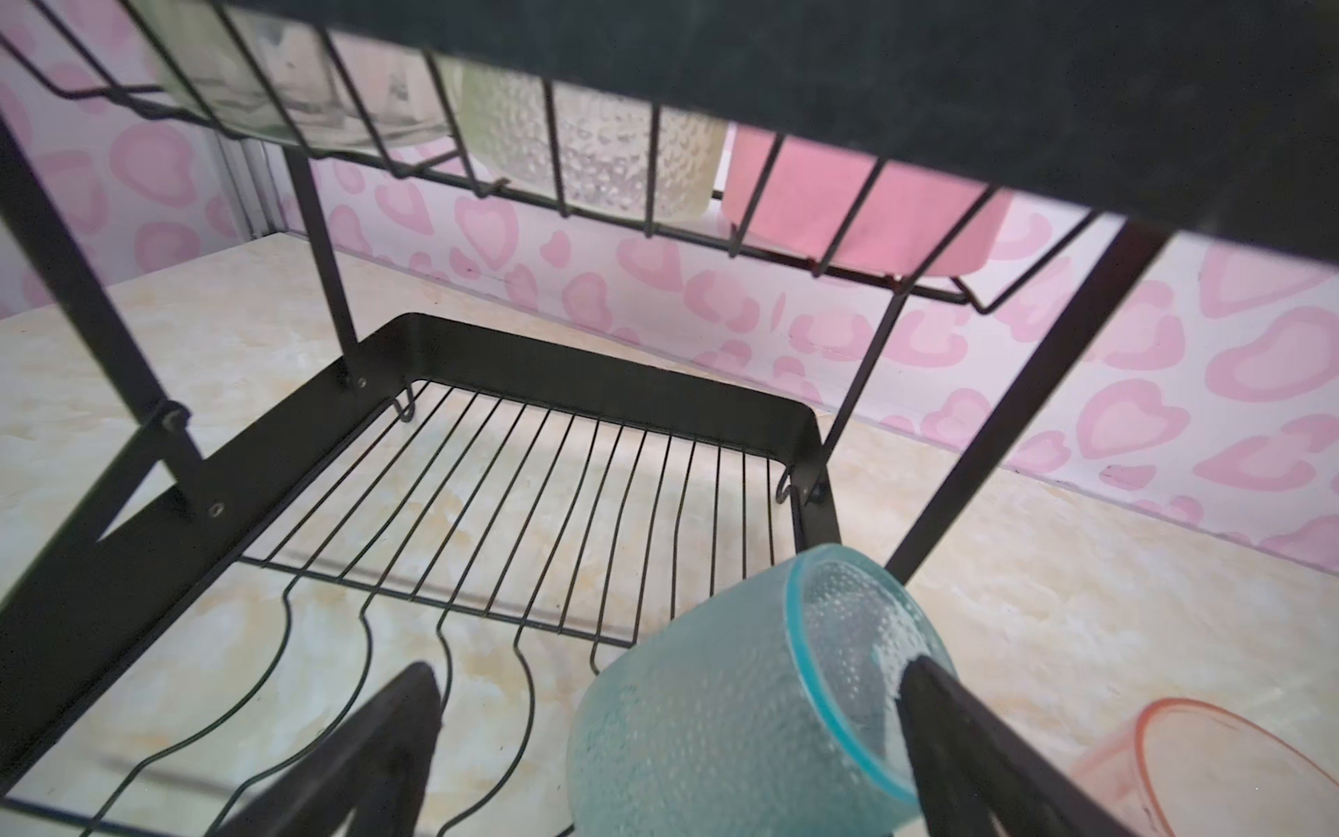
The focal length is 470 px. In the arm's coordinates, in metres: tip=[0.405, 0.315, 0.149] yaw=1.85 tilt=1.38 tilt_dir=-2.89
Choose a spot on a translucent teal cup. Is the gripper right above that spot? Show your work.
Translucent teal cup: at (736, 730)
Going straight down, the gripper lands at: (630, 802)
Error right in the picture ≈ 0.023 m
Error up in the picture ≈ 0.003 m
Picture right, in the arm's axes = (cos(yaw), sin(yaw)) = (cos(1.85), sin(1.85)) = (-0.276, 0.961)
Picture up, in the arm's axes = (-sin(yaw), cos(yaw)) = (-0.961, -0.276)
Move = error right * picture right + error up * picture up = 0.023 * (-0.276, 0.961) + 0.003 * (-0.961, -0.276) = (-0.009, 0.021) m
Goal = tip + move = (0.405, 0.315) + (-0.009, 0.021) = (0.396, 0.336) m
Length of the move = sqrt((-0.009)^2 + 0.021^2) = 0.023 m
Lined up (within 0.02 m)? 0.023 >= 0.02, so no
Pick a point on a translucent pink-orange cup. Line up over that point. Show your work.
Translucent pink-orange cup: at (1192, 774)
Going straight down, the gripper lands at: (630, 802)
Error right in the picture ≈ 0.196 m
Error up in the picture ≈ 0.012 m
Picture right, in the arm's axes = (cos(yaw), sin(yaw)) = (cos(1.85), sin(1.85)) = (-0.276, 0.961)
Picture up, in the arm's axes = (-sin(yaw), cos(yaw)) = (-0.961, -0.276)
Move = error right * picture right + error up * picture up = 0.196 * (-0.276, 0.961) + 0.012 * (-0.961, -0.276) = (-0.066, 0.185) m
Goal = tip + move = (0.405, 0.315) + (-0.066, 0.185) = (0.339, 0.500) m
Length of the move = sqrt((-0.066)^2 + 0.185^2) = 0.196 m
Lined up to begin with (within 0.02 m)? 0.196 >= 0.02, so no
